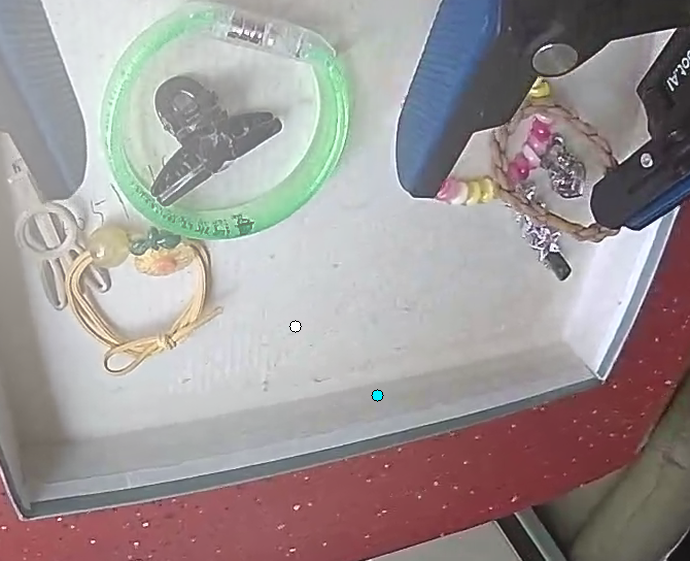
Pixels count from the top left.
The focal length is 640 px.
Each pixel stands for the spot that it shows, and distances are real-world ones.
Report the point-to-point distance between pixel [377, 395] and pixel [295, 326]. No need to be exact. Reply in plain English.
Pixel [377, 395] and pixel [295, 326] sit about 6 cm from each other.
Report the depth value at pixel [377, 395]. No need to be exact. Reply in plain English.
The range from the camera to pixel [377, 395] is 28 cm.
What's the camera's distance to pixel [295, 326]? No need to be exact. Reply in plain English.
From the viewpoint of this photo, pixel [295, 326] is 25 cm away.
